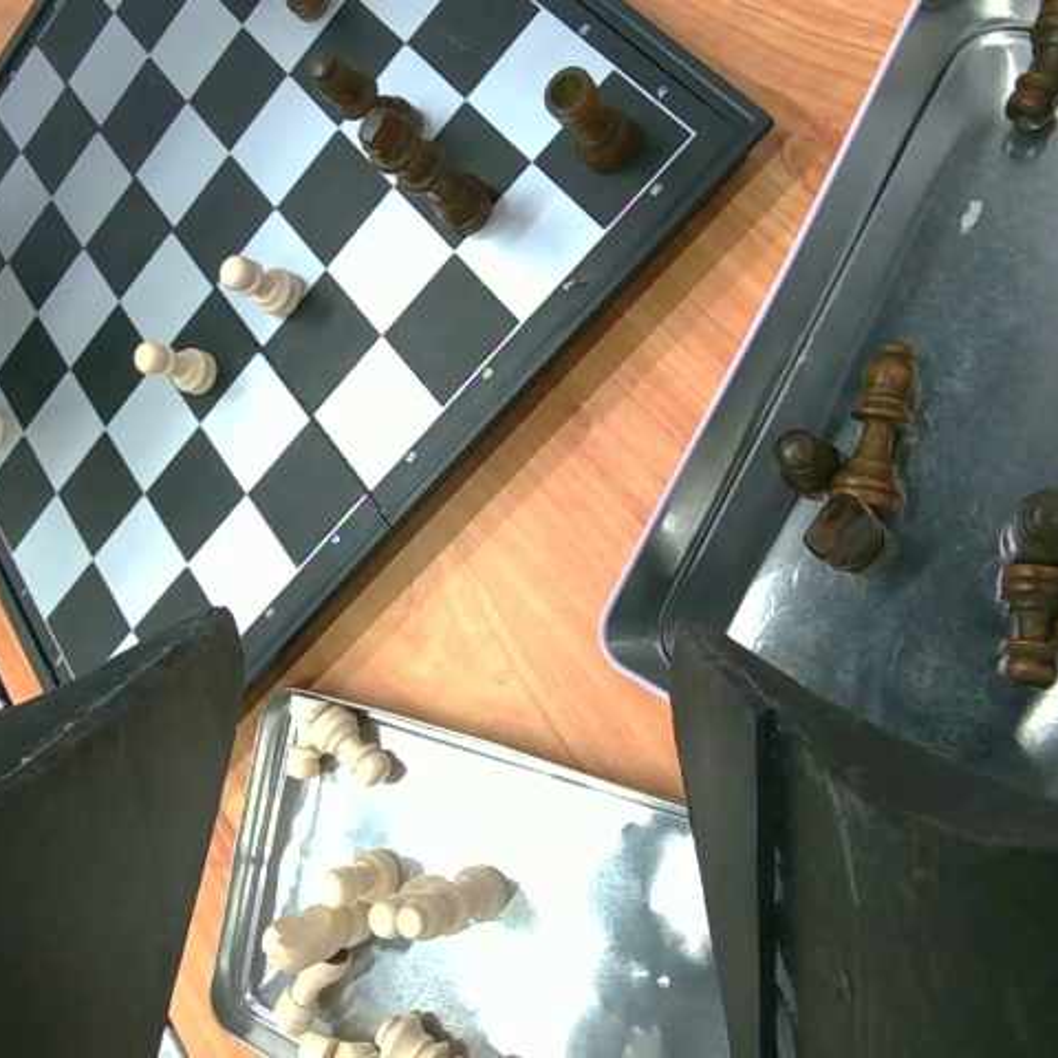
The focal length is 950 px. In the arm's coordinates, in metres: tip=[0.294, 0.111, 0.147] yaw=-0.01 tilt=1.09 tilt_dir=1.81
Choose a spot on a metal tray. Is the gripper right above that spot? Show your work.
Metal tray: at (578, 979)
Going straight down, the gripper lands at: (620, 648)
Gap right in the picture ~ -0.034 m
Gap up in the picture ~ -0.092 m
Picture right, in the arm's axes = (cos(yaw), sin(yaw)) = (cos(-0.01), sin(-0.01)) = (1.000, -0.010)
Picture up, in the arm's axes = (-sin(yaw), cos(yaw)) = (0.010, 1.000)
Move = gap right * picture right + gap up * picture up = -0.034 * (1.000, -0.010) + (-0.092) * (0.010, 1.000) = (-0.035, -0.092) m
Goal = tip + move = (0.294, 0.111) + (-0.035, -0.092) = (0.259, 0.019) m
Distance to move = sqrt((-0.035)**2 + (-0.092)**2) = 0.098 m
Lined up (within 0.02 m)? 0.098 >= 0.02, so no
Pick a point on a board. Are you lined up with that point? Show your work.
Board: at (150, 155)
Going straight down, the gripper lands at: (620, 648)
Gap right in the picture ~ -0.197 m
Gap up in the picture ~ 0.195 m
Picture right, in the arm's axes = (cos(yaw), sin(yaw)) = (cos(-0.01), sin(-0.01)) = (1.000, -0.010)
Picture up, in the arm's axes = (-sin(yaw), cos(yaw)) = (0.010, 1.000)
Move = gap right * picture right + gap up * picture up = -0.197 * (1.000, -0.010) + 0.195 * (0.010, 1.000) = (-0.195, 0.197) m
Goal = tip + move = (0.294, 0.111) + (-0.195, 0.197) = (0.099, 0.308) m
Distance to move = sqrt((-0.195)**2 + 0.197**2) = 0.277 m
Lined up (within 0.02 m)? 0.277 >= 0.02, so no
